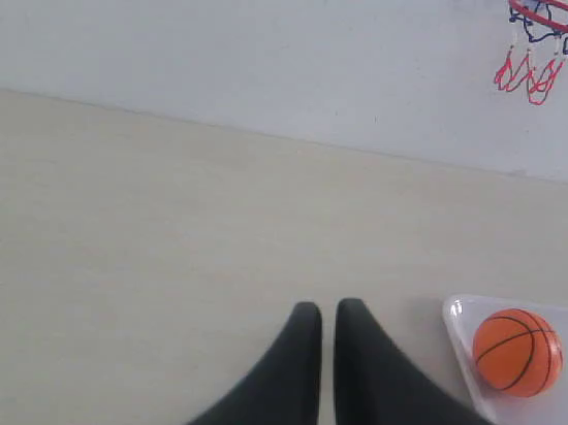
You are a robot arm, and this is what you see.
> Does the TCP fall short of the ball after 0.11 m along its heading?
yes
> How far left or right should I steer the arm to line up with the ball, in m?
right: 0.126
